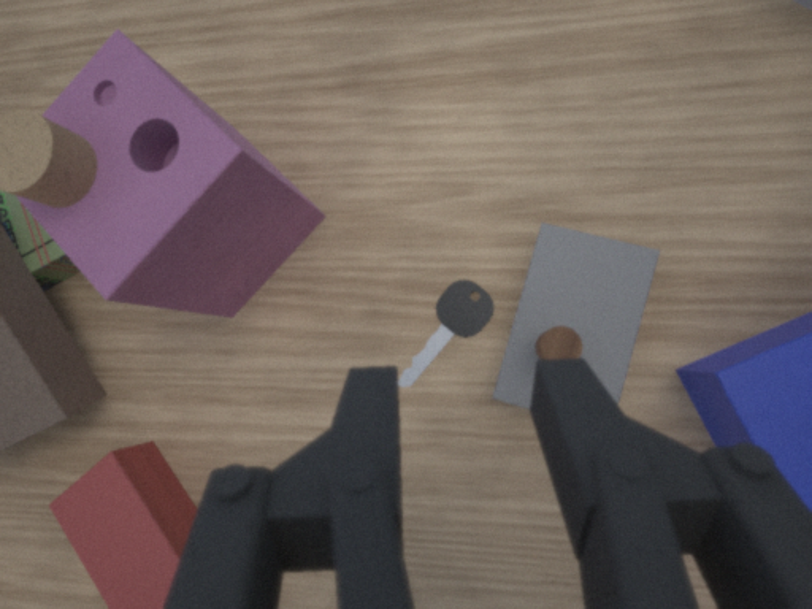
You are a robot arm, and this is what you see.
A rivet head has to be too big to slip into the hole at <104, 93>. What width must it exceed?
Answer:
0.9 cm.
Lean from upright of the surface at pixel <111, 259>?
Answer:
90°.
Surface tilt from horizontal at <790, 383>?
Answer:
0°.
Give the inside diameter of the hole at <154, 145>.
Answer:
1.8 cm.
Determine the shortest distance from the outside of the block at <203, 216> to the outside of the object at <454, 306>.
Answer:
6.4 cm.
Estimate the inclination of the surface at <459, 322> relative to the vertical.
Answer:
90°.
